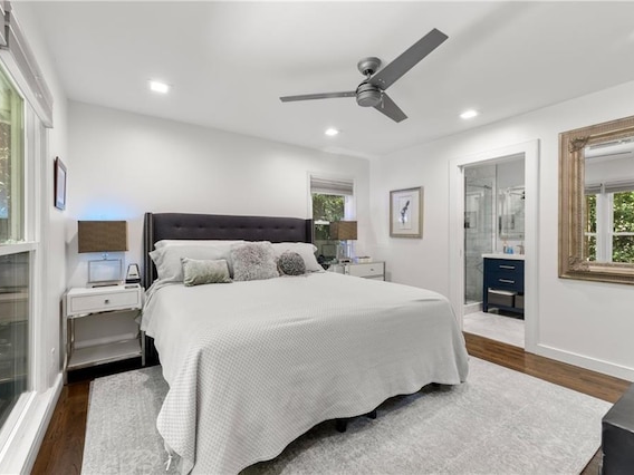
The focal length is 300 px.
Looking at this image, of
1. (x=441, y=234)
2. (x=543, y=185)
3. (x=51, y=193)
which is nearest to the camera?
(x=51, y=193)

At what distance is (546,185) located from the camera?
3.19m

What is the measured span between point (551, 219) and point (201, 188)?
3792 millimetres

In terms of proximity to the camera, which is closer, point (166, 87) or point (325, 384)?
point (325, 384)

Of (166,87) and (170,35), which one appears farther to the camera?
(166,87)

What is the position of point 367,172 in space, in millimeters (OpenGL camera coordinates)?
(845, 1104, -5177)

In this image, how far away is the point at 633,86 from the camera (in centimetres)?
270

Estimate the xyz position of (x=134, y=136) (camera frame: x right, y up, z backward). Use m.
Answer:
(-1.96, 1.08, -3.18)

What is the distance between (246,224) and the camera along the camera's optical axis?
3747 millimetres

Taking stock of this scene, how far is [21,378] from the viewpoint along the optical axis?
71.5 inches

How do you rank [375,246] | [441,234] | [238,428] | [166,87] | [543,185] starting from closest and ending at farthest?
[238,428]
[166,87]
[543,185]
[441,234]
[375,246]

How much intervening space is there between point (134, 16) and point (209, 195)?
205 centimetres

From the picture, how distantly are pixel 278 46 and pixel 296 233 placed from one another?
2.43 metres

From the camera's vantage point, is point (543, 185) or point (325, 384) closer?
point (325, 384)

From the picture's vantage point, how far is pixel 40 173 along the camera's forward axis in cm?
194

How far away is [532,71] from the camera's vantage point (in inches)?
98.7

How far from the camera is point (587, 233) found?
298 centimetres

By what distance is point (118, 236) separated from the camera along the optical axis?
283 centimetres

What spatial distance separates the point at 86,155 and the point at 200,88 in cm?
137

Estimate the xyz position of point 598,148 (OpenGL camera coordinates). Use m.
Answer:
(2.59, 0.82, -2.92)

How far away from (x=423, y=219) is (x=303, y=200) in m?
1.74

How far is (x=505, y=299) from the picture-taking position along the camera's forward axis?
4.68 metres

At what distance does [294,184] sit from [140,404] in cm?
310
